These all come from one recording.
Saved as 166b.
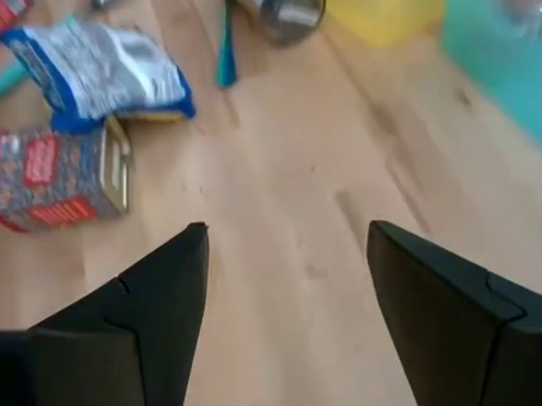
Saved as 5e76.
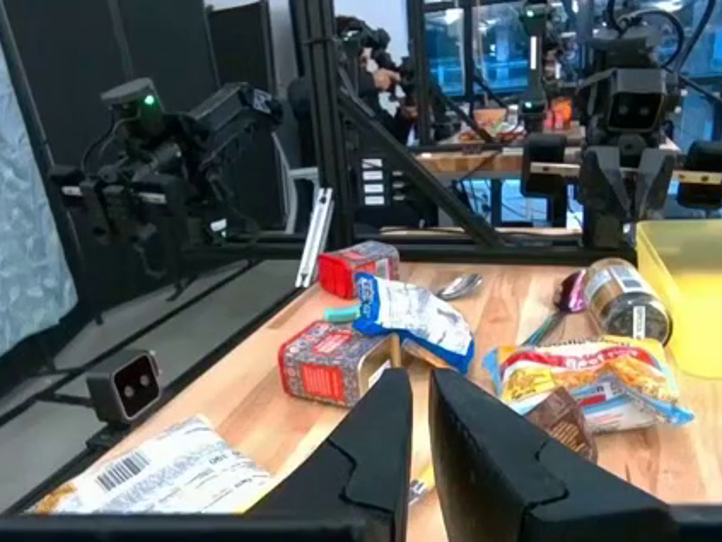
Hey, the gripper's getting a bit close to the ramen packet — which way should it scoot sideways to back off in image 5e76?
left

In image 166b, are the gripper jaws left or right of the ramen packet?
right

